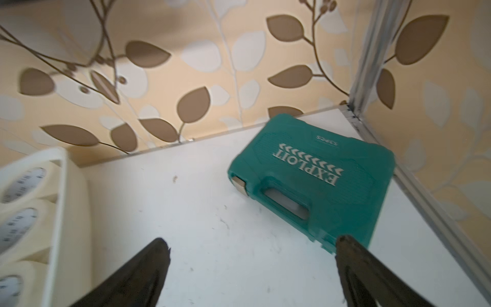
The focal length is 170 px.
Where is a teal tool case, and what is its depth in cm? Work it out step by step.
Pixel: (313, 181)
Opposite edges: (292, 226), (324, 129)
Span in pixels = √((324 - 292)² + (226 - 129)²) = 102 px
Physical span ≈ 18.5 cm
Distance = focal length · physical span / span in pixels = 170 · 18.5 / 102 = 30.8 cm
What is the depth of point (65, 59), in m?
0.319
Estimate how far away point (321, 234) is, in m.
0.232
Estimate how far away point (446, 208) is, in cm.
27.8
